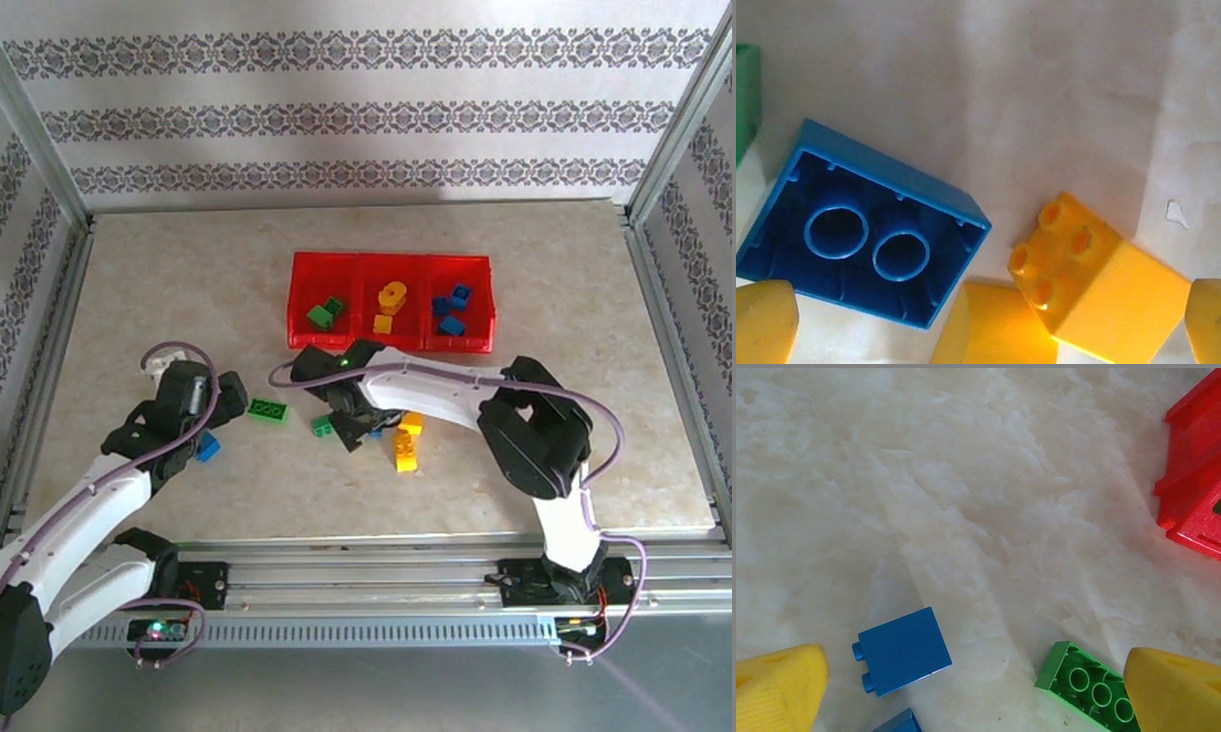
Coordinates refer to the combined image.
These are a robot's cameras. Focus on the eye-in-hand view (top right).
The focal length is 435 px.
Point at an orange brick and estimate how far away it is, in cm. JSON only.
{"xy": [1099, 293], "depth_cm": 11.0}
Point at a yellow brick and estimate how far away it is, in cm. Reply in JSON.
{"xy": [996, 327], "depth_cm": 12.6}
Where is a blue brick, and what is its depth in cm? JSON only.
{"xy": [862, 238], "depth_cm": 10.0}
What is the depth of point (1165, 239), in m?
0.158
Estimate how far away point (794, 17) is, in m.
0.098
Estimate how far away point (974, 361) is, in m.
0.121
